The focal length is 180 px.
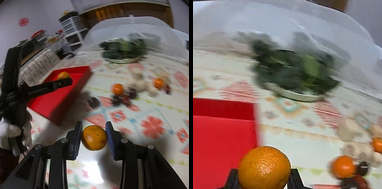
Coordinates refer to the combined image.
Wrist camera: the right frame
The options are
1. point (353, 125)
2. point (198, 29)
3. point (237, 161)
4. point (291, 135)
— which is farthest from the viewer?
point (198, 29)

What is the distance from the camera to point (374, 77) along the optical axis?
20.09 inches

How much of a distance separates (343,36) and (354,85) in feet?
0.543

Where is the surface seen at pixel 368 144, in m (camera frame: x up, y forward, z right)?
(-0.079, 0.271, 0.142)

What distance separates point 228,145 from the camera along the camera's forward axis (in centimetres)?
21.2

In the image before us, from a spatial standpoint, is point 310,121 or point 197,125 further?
point 310,121

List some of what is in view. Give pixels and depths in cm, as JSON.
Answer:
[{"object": "orange", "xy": [264, 172], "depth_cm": 10.1}]

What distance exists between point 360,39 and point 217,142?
0.510m

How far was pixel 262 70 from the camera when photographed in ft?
1.172

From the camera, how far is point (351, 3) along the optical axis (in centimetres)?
130.3

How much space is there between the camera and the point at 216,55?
435 mm

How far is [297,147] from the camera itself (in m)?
0.254

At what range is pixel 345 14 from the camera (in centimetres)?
52.4

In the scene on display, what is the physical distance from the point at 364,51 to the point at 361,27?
8.1 cm

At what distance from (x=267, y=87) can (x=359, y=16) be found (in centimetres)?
140.6

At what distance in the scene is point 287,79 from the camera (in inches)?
12.63

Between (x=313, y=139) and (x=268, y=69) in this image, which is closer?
(x=313, y=139)

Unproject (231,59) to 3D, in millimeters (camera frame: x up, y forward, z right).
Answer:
(95, 433, -142)
